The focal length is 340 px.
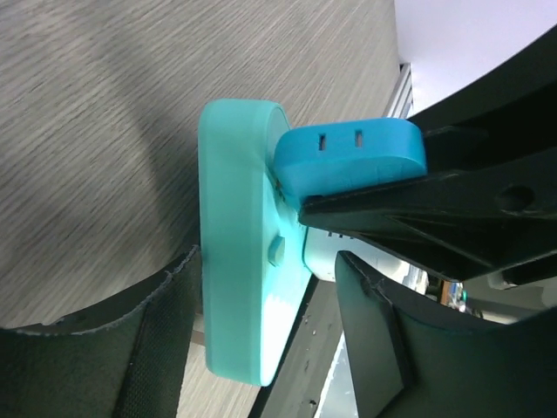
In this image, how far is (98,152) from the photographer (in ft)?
0.441

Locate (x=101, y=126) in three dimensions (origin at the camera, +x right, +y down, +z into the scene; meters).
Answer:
(-0.070, -0.032, 0.134)

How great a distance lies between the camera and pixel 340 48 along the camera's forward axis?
33.2 cm

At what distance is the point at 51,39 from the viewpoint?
117 mm

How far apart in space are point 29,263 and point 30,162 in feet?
0.114

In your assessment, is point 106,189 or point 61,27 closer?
point 61,27

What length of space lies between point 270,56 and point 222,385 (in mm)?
219

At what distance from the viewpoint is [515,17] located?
480 millimetres

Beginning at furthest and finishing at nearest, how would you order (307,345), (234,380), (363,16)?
(363,16) → (307,345) → (234,380)

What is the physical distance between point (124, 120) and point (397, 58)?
19.34 inches

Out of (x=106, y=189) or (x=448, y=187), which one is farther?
(x=106, y=189)

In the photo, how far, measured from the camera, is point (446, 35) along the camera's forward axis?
533mm

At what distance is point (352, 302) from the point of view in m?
0.115

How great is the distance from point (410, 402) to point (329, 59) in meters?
0.299

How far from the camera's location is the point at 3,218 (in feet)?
0.358

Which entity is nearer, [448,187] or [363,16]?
[448,187]

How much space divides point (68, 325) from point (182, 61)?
13.9cm

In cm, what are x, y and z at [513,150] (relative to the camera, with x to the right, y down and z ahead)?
(9.3, -2.3, 13.4)

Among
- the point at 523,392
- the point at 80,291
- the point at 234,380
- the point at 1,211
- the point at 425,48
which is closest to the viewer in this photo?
the point at 523,392

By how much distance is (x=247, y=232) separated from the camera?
141 mm

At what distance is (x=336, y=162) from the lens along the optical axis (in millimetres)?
118

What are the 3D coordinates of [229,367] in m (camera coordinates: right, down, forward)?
(-0.023, 0.075, 0.160)

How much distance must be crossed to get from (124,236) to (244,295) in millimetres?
58
